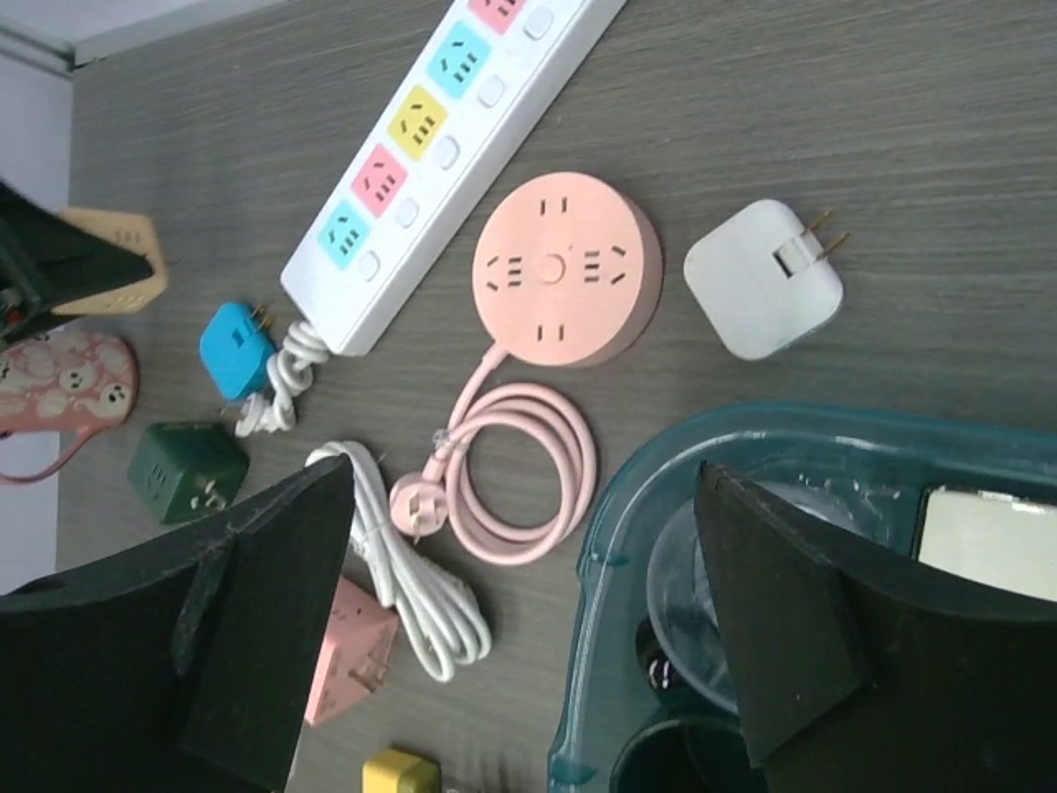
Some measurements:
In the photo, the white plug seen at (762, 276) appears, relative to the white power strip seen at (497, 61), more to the right.
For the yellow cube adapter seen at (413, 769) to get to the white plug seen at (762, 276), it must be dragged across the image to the right.
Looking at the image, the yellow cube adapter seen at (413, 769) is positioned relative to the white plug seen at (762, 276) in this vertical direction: down.
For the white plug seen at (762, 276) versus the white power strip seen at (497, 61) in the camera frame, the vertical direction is down.
